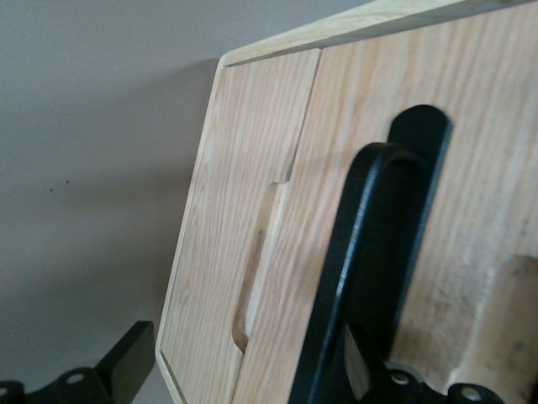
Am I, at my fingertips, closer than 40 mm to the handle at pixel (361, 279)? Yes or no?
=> no
